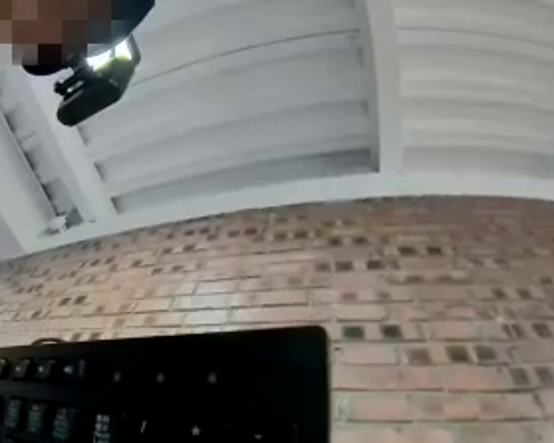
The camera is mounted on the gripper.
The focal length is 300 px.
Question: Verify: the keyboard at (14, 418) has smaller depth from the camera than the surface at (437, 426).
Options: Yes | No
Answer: Yes

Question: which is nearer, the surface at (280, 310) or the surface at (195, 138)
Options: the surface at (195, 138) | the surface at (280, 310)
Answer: the surface at (280, 310)

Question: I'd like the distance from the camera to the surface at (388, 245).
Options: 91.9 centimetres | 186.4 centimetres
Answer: 91.9 centimetres

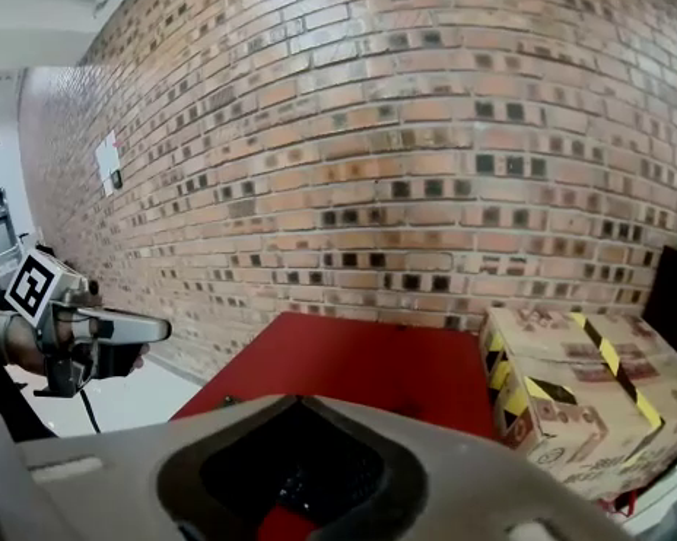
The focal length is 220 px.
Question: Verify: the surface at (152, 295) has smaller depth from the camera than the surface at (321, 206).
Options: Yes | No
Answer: No

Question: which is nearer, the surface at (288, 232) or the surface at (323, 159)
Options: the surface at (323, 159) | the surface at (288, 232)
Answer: the surface at (323, 159)

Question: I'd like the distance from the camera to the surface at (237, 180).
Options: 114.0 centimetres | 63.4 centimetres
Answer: 63.4 centimetres

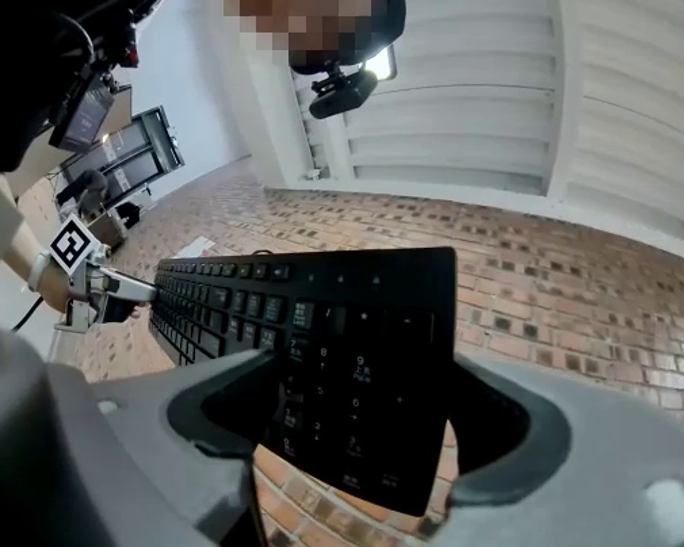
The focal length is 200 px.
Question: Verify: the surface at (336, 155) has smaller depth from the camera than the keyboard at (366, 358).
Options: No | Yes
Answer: No

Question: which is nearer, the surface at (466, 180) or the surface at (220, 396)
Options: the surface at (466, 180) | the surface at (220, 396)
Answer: the surface at (220, 396)

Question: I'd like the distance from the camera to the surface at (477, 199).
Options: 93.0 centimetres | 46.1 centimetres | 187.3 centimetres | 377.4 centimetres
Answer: 93.0 centimetres

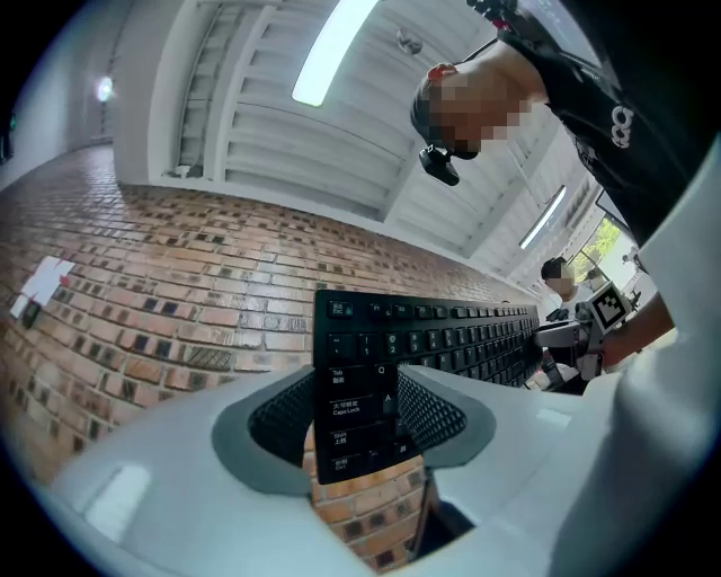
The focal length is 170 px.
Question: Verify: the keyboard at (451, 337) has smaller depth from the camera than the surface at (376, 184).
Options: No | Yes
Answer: Yes

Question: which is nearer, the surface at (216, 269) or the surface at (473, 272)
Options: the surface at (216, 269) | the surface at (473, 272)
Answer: the surface at (216, 269)

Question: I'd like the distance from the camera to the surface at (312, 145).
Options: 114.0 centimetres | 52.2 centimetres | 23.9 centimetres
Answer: 114.0 centimetres

